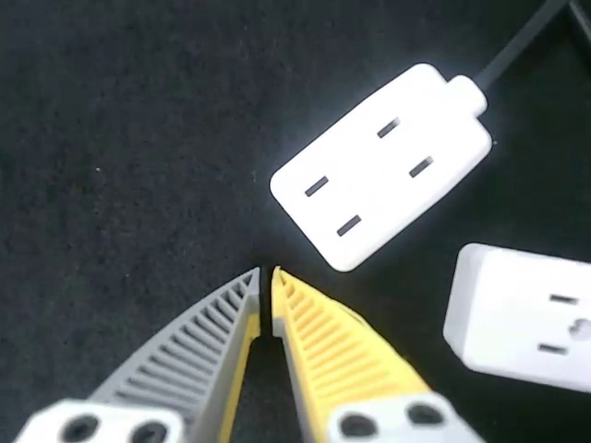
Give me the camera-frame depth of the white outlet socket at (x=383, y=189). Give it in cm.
9.7 cm

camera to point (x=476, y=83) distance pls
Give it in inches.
4.6 in

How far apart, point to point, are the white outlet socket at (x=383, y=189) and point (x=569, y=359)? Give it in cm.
5.7 cm

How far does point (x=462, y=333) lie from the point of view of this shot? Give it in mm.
100 mm

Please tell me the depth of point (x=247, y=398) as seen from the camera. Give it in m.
0.121 m

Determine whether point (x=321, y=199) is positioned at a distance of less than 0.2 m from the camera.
yes

